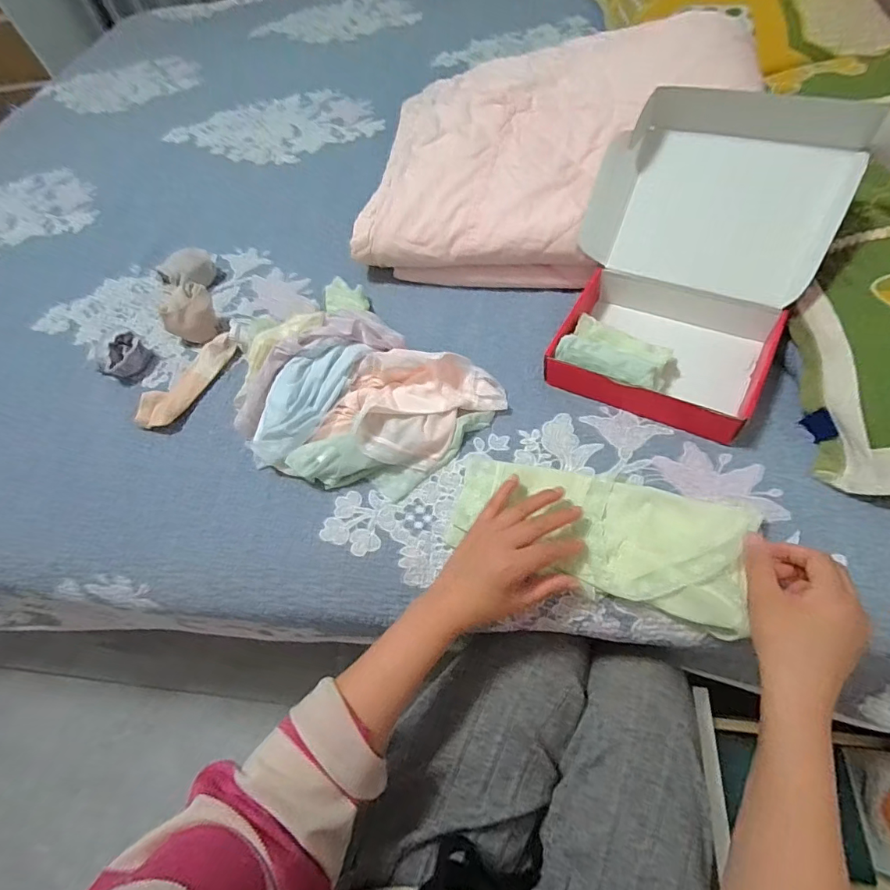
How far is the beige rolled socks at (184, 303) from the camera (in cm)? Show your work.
Opposite edges: (187, 247), (193, 345)
Real size ≈ 13.2 cm
Size in the image = √((193 - 187)² + (345 - 247)²) = 98 px
Focal length ≈ 460 px
Distance = focal length × real size / size in the image = 460 × 13.2 / 98 = 62.0 cm
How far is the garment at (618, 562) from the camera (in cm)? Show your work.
Opposite edges: (452, 508), (746, 582)
Real size ≈ 28.8 cm
Size in the image = √((746 - 452)² + (582 - 508)²) = 303 px
Distance = focal length × real size / size in the image = 460 × 28.8 / 303 = 43.7 cm
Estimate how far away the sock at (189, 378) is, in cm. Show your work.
Opposite edges: (137, 424), (239, 345)
Real size ≈ 16.1 cm
Size in the image = √((239 - 137)² + (424 - 345)²) = 129 px
Distance = focal length × real size / size in the image = 460 × 16.1 / 129 = 57.4 cm
